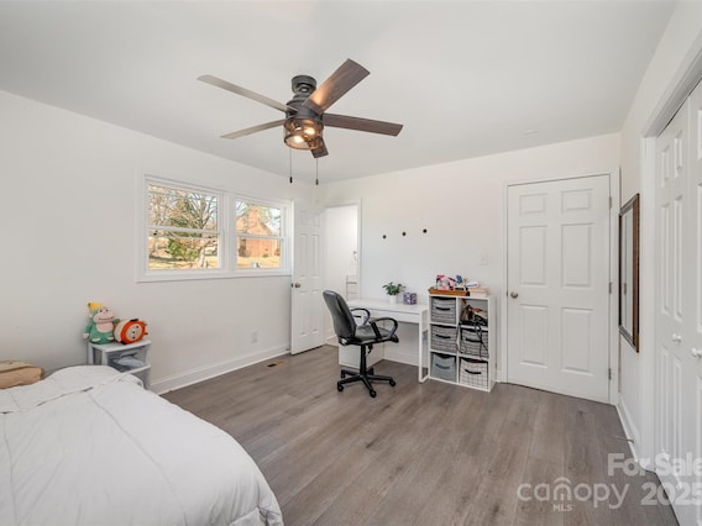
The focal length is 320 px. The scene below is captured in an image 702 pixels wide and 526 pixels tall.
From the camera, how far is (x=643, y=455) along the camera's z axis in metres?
2.05

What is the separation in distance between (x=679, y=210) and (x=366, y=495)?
7.13ft

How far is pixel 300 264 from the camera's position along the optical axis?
14.5ft

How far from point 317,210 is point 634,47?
3577 mm

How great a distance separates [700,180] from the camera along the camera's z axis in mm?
1378

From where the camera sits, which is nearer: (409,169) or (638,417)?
(638,417)

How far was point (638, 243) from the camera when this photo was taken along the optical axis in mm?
2137

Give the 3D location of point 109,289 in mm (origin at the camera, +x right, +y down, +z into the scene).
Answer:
(-2115, 233, 2704)

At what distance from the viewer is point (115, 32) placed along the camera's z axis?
63.9 inches

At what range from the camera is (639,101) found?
222 centimetres

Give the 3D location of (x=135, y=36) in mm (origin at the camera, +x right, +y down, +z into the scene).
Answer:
(-1150, -1205, 1652)

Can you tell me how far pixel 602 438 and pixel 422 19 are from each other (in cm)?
299

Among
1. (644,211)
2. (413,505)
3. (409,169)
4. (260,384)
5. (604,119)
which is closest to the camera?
(413,505)

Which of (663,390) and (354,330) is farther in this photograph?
(354,330)

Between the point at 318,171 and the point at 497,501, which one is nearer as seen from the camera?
the point at 497,501

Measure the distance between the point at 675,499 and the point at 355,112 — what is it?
2963mm

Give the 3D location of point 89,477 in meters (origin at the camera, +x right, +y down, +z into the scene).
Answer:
(-0.88, 0.72, 1.03)

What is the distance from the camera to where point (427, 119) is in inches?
104

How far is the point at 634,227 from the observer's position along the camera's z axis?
223 cm

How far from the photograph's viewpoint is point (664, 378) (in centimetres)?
183

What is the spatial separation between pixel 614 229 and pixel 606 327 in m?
0.90

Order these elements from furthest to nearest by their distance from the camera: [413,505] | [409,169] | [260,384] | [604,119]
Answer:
[409,169], [260,384], [604,119], [413,505]

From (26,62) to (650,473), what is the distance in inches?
178
